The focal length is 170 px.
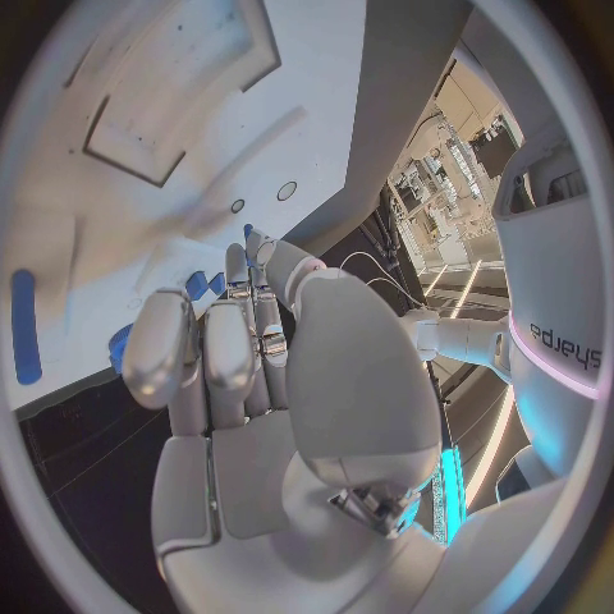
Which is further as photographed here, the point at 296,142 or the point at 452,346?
the point at 452,346

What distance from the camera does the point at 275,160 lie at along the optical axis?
0.113m

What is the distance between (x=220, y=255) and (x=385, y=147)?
260 millimetres

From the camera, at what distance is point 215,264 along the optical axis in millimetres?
181

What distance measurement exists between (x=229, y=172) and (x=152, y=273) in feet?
0.313

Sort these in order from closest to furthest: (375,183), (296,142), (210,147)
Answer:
(210,147) < (296,142) < (375,183)

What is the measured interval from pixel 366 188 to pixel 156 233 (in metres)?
0.363

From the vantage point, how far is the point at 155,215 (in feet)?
0.261

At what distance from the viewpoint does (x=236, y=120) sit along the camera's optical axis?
0.067 metres

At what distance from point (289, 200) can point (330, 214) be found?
0.546 ft

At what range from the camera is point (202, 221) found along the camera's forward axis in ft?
0.382

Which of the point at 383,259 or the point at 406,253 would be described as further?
the point at 406,253

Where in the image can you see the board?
(320, 77)

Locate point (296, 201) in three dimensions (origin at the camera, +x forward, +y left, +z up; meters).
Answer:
(0.189, 0.005, 0.098)

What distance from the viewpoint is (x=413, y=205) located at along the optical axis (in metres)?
2.677

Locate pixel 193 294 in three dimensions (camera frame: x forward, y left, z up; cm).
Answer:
(16.2, 11.3, 0.9)

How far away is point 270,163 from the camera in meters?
0.111

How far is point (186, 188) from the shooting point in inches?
3.25
